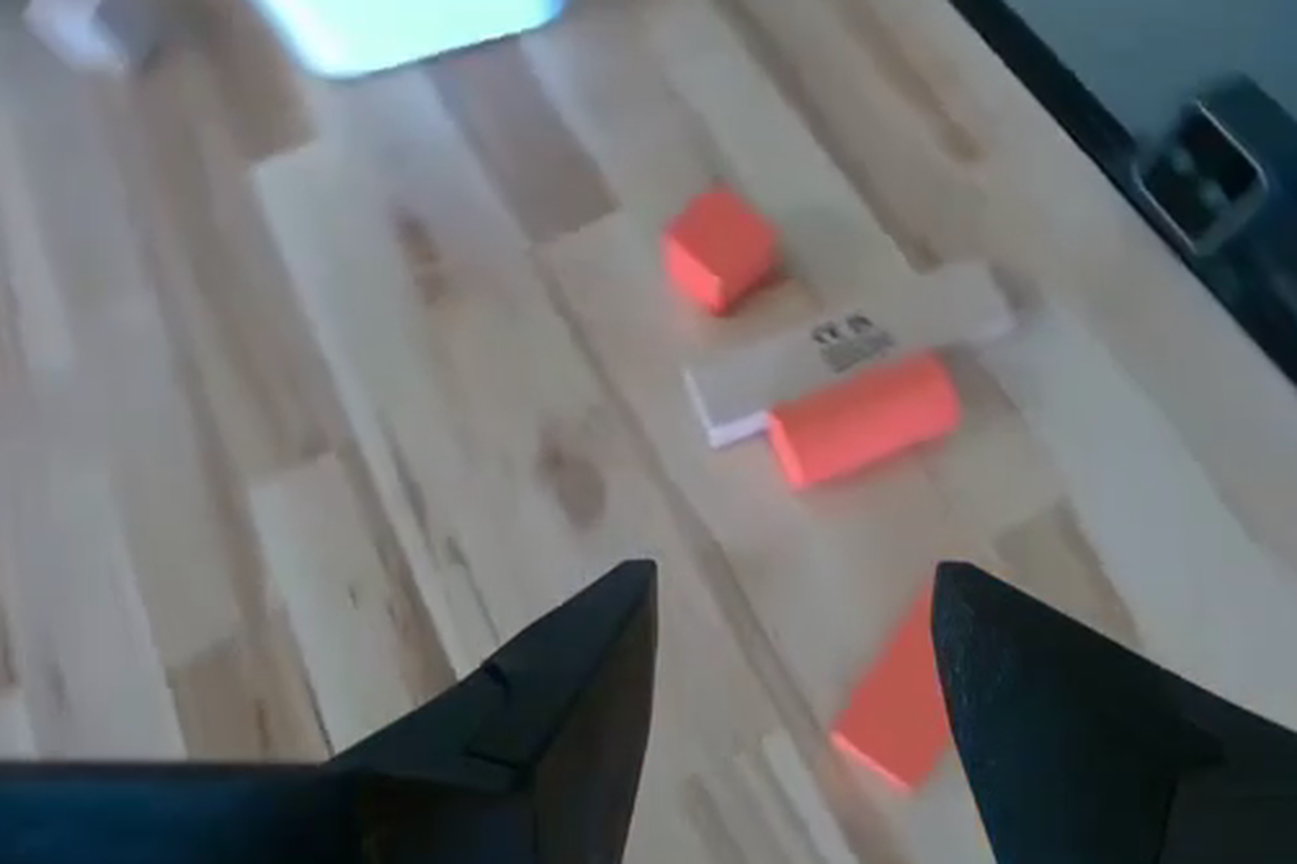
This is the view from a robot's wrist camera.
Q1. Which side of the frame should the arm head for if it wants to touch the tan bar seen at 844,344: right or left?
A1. right

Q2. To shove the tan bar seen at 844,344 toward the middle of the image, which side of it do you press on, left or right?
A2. right

